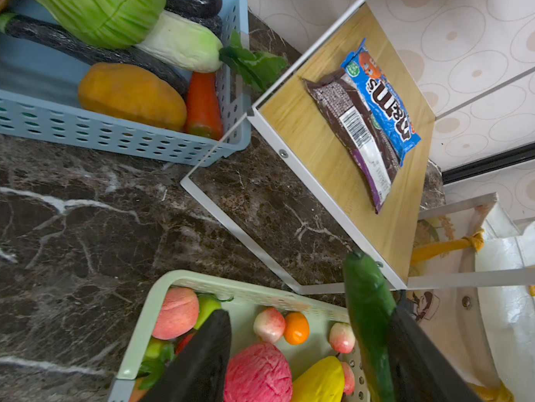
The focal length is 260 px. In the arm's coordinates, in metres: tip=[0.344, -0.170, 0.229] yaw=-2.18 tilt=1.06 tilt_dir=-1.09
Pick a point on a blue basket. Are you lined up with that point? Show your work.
Blue basket: at (20, 97)
Going straight down, the gripper lands at: (168, 314)
Error right in the image: about -0.122 m
Error up in the image: about 0.119 m
Image right, in the arm's axes = (cos(yaw), sin(yaw)) = (cos(-2.18), sin(-2.18)) = (-0.572, -0.820)
Image up, in the arm's axes = (-sin(yaw), cos(yaw)) = (0.820, -0.572)
Move = error right * image right + error up * image up = -0.122 * (-0.572, -0.820) + 0.119 * (0.820, -0.572) = (0.167, 0.032) m
Goal = tip + move = (0.344, -0.170) + (0.167, 0.032) = (0.511, -0.138) m
Distance to move = sqrt(0.167^2 + 0.032^2) = 0.170 m
Lined up (within 0.02 m)? 0.170 >= 0.02, so no
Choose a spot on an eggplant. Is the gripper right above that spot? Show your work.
Eggplant: at (20, 26)
Going straight down, the gripper lands at: (168, 314)
Error right in the image: about -0.154 m
Error up in the image: about 0.208 m
Image right, in the arm's axes = (cos(yaw), sin(yaw)) = (cos(-2.18), sin(-2.18)) = (-0.572, -0.820)
Image up, in the arm's axes = (-sin(yaw), cos(yaw)) = (0.820, -0.572)
Move = error right * image right + error up * image up = -0.154 * (-0.572, -0.820) + 0.208 * (0.820, -0.572) = (0.259, 0.007) m
Goal = tip + move = (0.344, -0.170) + (0.259, 0.007) = (0.603, -0.163) m
Distance to move = sqrt(0.259^2 + 0.007^2) = 0.259 m
Lined up (within 0.02 m)? 0.259 >= 0.02, so no
